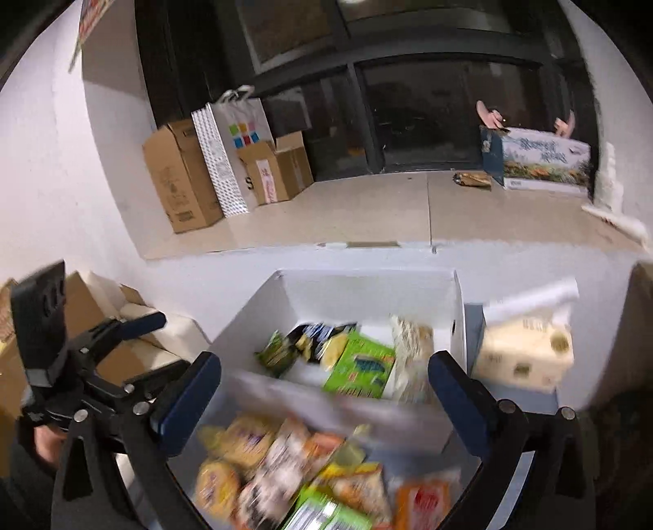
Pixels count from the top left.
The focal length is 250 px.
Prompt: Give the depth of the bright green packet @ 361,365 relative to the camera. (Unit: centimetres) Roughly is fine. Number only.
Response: 32

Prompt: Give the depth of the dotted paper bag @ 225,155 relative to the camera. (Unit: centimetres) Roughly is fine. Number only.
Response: 67

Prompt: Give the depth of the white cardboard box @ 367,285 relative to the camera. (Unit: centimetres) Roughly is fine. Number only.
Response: 36

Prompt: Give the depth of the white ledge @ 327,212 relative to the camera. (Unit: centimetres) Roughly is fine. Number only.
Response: 57

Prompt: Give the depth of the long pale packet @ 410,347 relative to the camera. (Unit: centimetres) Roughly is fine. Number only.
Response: 31

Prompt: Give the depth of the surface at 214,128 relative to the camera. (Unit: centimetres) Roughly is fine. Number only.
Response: 62

